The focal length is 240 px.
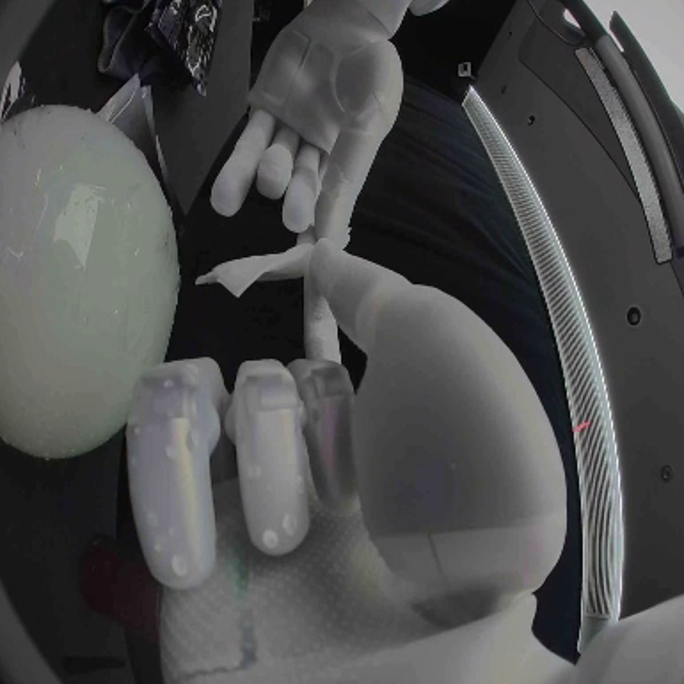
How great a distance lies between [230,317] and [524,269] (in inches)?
64.35

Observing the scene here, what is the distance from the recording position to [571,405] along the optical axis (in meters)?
0.946

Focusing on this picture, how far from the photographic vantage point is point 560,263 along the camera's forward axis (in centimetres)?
107.7

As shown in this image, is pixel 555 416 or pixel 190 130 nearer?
pixel 190 130

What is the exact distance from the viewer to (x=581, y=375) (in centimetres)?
90.4

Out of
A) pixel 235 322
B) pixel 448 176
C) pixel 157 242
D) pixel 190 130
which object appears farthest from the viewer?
pixel 448 176

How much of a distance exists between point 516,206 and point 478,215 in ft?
1.903

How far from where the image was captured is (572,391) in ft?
3.104

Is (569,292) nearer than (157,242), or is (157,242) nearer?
(157,242)

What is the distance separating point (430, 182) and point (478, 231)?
360mm

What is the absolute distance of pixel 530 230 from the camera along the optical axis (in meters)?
1.298

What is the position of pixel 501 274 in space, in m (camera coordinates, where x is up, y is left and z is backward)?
(0.305, -0.885, -1.119)

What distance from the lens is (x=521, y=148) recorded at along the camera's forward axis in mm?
1350

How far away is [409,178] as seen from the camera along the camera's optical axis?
110.5 cm

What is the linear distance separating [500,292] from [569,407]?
714mm

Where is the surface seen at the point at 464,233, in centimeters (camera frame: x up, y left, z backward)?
(46.8, -64.7, -111.5)

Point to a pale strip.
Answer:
(251, 270)

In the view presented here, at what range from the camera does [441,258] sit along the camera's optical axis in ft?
3.239
